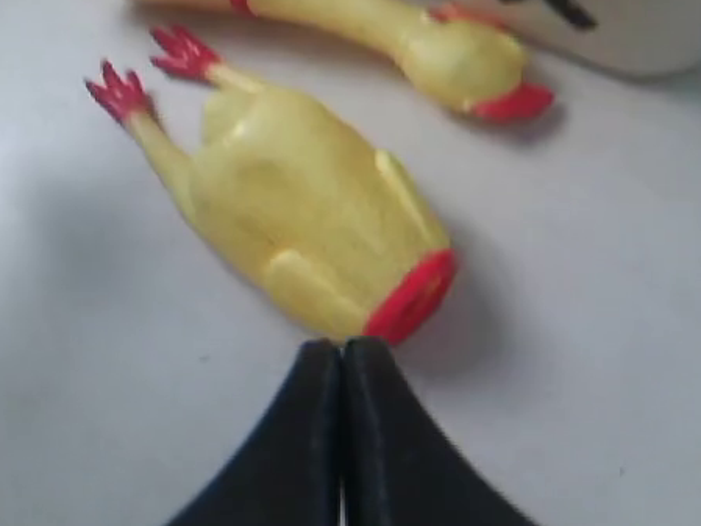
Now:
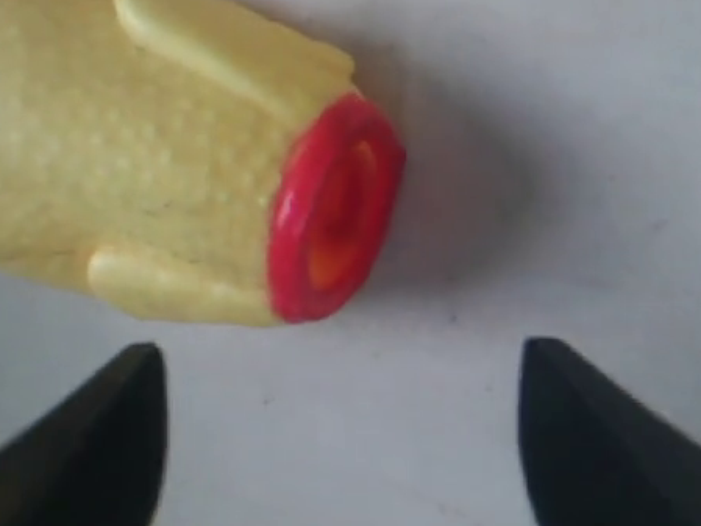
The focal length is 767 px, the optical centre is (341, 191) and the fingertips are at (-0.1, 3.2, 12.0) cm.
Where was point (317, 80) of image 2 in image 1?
[441, 236]
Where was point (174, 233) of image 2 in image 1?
[354, 259]
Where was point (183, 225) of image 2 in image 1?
[363, 258]
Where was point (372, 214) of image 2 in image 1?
[416, 316]
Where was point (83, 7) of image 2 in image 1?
[363, 148]
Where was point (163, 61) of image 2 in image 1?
[389, 189]
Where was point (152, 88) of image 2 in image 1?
[382, 196]
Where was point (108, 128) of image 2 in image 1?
[360, 200]
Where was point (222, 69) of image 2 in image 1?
[412, 207]
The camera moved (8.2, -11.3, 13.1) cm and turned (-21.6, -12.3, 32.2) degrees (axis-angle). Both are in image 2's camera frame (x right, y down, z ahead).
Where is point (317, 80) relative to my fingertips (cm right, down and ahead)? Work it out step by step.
In image 1: (441, 236)
Lens distortion: small
Corrected for the turn = (441, 236) rotated by (21.6, 12.3, -32.2) degrees = (545, -172)
Shift in y = -172 - 80 = -252 px
Pixels from centre = -172 - 191 = -363 px
Depth = (focal length × move down - pixels from centre × move ahead) / shift = (767 × (-11.3) - (-363) × 13.1) / (-252) = (-8667.1 - (-4755.3)) / (-252) = -3911.8 / (-252) = 15.5 cm
Right of the camera = (x - centre x) × depth / focal length = (317 - 341) × 15.5 / 767 = -0.5 cm
Down from the camera = (y - centre y) × depth / focal length = (80 - 191) × 15.5 / 767 = -2.2 cm
From the fingertips = (right, down, depth) - fingertips = (-0.5, -2.2, 15.5) - (-0.1, 3.2, 12.0) = (-0.4, -5.4, 3.5) cm
Would the fingertips close on that exact spot? no
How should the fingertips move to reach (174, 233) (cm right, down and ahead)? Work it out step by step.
In image 1: (354, 259)
Lens distortion: small
Corrected for the turn = (354, 259) rotated by (21.6, 12.3, -32.2) degrees = (472, -92)
Shift in y = -92 - 233 = -325 px
Pixels from centre = -92 - 191 = -283 px
Depth = (focal length × move down - pixels from centre × move ahead) / shift = (767 × (-11.3) - (-283) × 13.1) / (-325) = (-8667.1 - (-3707.3)) / (-325) = -4959.8 / (-325) = 15.3 cm
Right of the camera = (x - centre x) × depth / focal length = (174 - 341) × 15.3 / 767 = -3.3 cm
Down from the camera = (y - centre y) × depth / focal length = (233 - 191) × 15.3 / 767 = 0.8 cm
From the fingertips = (right, down, depth) - fingertips = (-3.3, 0.8, 15.3) - (-0.1, 3.2, 12.0) = (-3.2, -2.4, 3.3) cm
Would the fingertips close on that exact spot? no
